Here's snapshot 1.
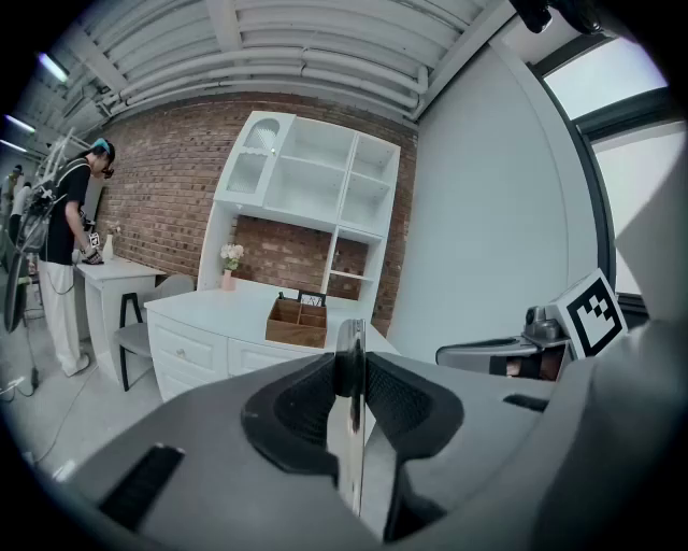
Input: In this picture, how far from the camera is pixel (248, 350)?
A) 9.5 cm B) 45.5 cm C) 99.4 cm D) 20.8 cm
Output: B
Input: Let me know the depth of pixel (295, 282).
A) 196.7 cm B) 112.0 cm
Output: B
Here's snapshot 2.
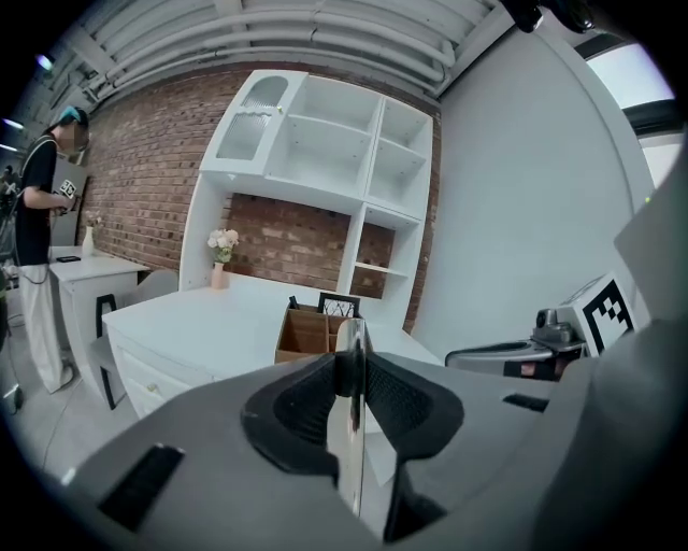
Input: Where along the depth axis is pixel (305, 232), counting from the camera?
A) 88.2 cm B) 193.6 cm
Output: A
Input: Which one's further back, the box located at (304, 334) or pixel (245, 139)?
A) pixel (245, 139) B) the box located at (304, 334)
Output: A
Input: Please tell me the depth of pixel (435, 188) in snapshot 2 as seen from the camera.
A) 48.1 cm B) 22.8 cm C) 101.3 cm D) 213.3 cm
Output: C
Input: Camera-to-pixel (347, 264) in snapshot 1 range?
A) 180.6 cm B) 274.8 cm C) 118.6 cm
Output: C
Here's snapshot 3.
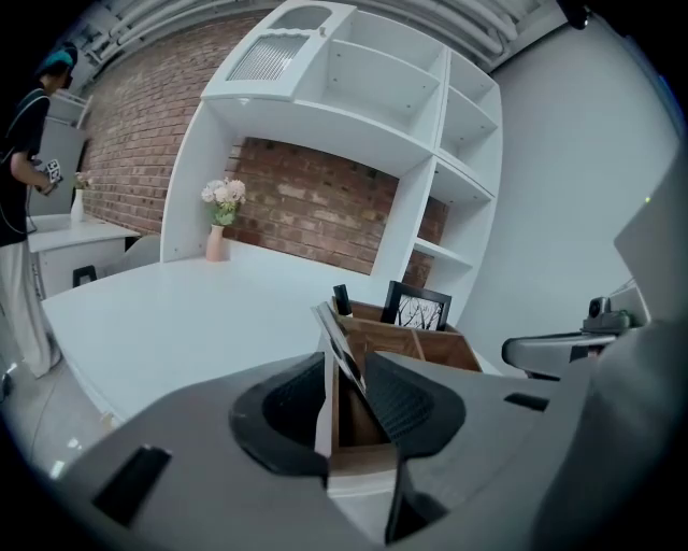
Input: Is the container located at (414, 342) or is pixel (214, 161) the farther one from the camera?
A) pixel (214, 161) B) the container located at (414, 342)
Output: A
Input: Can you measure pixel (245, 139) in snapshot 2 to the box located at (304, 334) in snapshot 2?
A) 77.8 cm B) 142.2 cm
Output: A
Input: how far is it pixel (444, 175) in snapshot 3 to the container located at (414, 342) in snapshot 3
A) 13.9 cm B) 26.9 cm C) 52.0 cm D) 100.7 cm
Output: C
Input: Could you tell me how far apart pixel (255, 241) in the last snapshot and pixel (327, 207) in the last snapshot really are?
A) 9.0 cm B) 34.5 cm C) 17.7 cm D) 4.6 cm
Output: B
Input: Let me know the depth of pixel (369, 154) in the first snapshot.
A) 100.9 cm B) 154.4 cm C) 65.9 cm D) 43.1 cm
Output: A
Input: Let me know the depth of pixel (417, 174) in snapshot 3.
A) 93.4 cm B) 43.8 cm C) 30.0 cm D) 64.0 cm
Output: B
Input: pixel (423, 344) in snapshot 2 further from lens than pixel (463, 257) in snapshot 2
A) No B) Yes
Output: B
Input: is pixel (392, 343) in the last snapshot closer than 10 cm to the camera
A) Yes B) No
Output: B
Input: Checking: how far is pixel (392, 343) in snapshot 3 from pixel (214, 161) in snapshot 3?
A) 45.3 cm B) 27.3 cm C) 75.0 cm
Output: C
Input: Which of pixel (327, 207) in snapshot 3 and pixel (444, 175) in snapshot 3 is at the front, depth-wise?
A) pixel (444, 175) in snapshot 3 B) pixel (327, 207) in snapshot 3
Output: A
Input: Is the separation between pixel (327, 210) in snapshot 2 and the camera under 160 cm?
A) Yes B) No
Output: A
